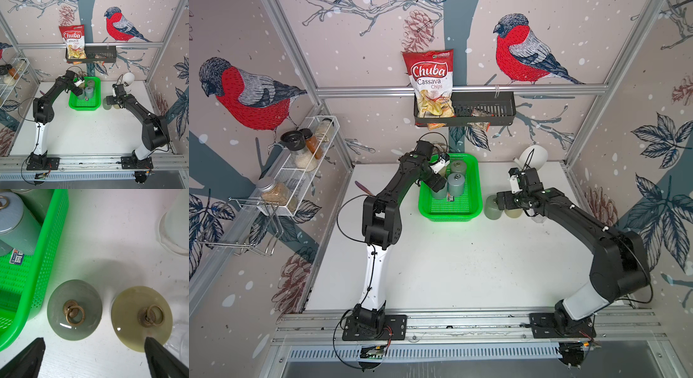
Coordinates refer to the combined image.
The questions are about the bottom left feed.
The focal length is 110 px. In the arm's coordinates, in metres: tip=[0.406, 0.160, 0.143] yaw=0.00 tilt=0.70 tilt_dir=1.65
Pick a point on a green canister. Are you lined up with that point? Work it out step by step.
Green canister: pixel (74, 310)
Going straight down, the gripper lands at: (96, 332)
Gap right in the picture ≈ -0.027 m
Gap up in the picture ≈ 0.026 m
Picture right, in the arm's axes = (cos(yaw), sin(yaw)) = (cos(0.00), sin(0.00)) = (1.000, 0.000)
Picture up, in the arm's axes = (-sin(yaw), cos(yaw)) = (0.000, 1.000)
Move = gap right · picture right + gap up · picture up = -0.027 · (1.000, 0.000) + 0.026 · (0.000, 1.000) = (-0.027, 0.026) m
Target = tip + move = (0.406, 0.160) + (-0.027, 0.026) = (0.379, 0.186) m
Distance to move = √((-0.027)² + 0.026²) = 0.037 m
Lined up (within 0.02 m)? 0.037 ≥ 0.02, so no
